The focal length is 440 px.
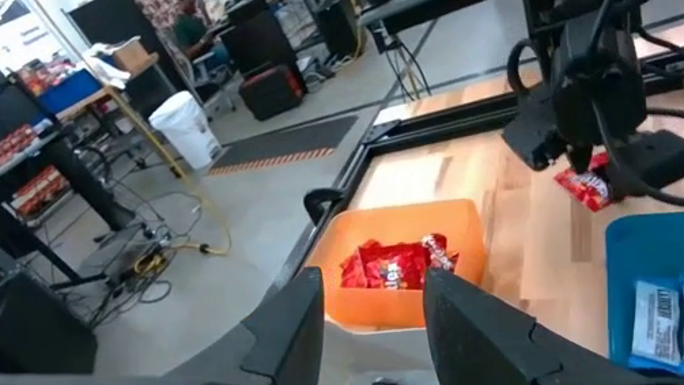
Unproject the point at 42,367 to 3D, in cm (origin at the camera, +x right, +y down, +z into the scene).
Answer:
(-136.2, 79.7, 193.1)

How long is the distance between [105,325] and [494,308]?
3077 millimetres

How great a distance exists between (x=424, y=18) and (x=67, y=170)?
118.74 inches

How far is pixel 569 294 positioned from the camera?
39.8 centimetres

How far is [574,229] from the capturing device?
45.6cm

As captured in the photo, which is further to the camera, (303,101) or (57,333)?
(303,101)

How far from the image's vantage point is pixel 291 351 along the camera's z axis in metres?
0.066

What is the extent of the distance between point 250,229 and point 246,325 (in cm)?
277.9

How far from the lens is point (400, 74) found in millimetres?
1224

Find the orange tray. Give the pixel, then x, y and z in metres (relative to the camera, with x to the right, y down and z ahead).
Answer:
(401, 305), at (0.056, 0.106, 0.412)

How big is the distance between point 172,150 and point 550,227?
449.7 centimetres

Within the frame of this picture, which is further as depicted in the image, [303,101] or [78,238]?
[303,101]

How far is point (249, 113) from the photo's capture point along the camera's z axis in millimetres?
5006

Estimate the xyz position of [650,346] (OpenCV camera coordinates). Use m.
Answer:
(0.222, 0.111, 0.314)

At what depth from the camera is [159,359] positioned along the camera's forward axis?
2122 mm

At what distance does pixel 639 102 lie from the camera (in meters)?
0.300

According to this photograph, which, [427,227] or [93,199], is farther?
[93,199]

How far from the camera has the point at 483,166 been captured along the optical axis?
0.618 meters
